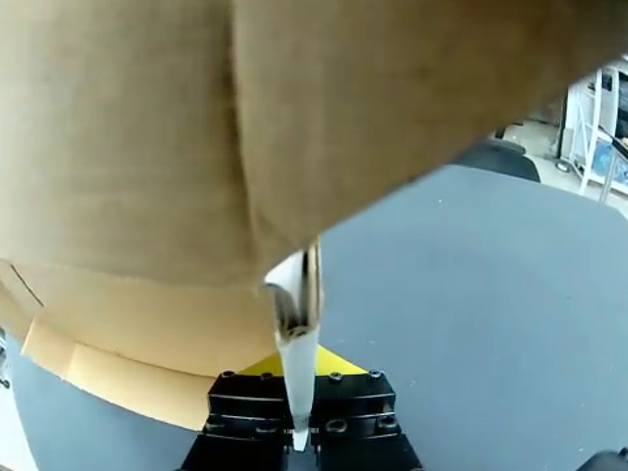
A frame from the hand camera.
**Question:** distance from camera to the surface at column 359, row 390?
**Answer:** ~73 millimeters

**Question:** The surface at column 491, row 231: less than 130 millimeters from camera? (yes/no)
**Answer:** no

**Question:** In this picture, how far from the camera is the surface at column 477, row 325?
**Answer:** ~191 millimeters

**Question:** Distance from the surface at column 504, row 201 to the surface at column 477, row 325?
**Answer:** ~230 millimeters

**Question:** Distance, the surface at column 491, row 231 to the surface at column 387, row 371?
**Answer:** ~216 millimeters

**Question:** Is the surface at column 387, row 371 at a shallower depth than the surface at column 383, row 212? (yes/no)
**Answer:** yes

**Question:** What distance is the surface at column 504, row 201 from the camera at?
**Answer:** ~326 millimeters

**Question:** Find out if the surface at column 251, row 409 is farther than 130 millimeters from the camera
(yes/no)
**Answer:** no

